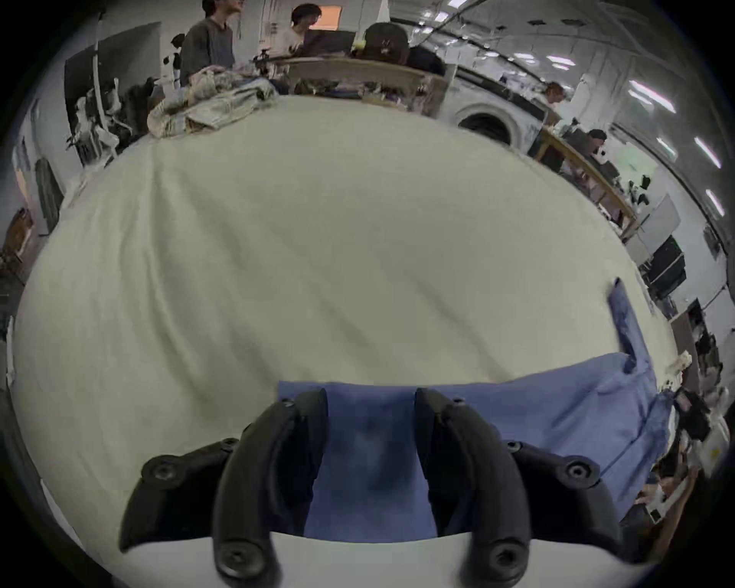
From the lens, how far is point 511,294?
0.172 meters

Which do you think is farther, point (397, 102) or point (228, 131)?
point (397, 102)

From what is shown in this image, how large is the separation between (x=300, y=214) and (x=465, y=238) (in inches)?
6.22

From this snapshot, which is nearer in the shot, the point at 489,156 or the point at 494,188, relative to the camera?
the point at 494,188

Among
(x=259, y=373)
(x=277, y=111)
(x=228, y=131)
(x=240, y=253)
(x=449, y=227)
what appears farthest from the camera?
(x=277, y=111)

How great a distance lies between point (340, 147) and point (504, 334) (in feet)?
1.007

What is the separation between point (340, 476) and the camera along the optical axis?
0.280 feet

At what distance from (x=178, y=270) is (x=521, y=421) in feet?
0.891

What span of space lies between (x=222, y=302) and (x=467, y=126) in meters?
1.340

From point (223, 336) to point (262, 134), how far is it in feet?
1.124

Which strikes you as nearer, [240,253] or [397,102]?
[240,253]

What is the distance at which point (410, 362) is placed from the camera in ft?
0.413

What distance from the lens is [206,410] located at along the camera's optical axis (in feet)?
0.290

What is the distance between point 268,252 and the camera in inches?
5.87

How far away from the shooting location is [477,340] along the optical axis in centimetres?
14.2

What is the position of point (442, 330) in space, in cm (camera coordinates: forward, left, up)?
(14.1, -5.0, -2.4)

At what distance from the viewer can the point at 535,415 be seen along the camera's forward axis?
10.8 cm

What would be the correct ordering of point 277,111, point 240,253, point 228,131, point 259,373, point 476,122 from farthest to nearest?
point 476,122
point 277,111
point 228,131
point 240,253
point 259,373

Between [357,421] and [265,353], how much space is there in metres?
0.063

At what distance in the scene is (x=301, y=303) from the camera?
0.437ft

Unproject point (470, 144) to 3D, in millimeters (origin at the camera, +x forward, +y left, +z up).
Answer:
(433, -263, 384)

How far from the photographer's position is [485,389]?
117 mm

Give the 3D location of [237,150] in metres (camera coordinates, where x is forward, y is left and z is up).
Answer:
(0.231, 0.187, 0.207)
